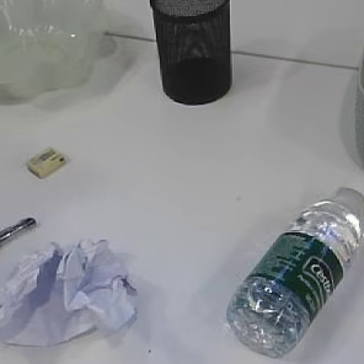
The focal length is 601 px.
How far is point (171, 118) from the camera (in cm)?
65.7
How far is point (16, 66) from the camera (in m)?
0.73
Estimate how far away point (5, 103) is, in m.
0.69
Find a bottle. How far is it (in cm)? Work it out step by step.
Pixel: (298, 273)
Edge pixels: (270, 246), (333, 290)
Size in pixels = √((333 - 270)² + (290 - 246)²) = 77 px
Physical size ≈ 5.9 cm
Depth = focal length · physical size / size in pixels = 601 · 5.9 / 77 = 46.1 cm
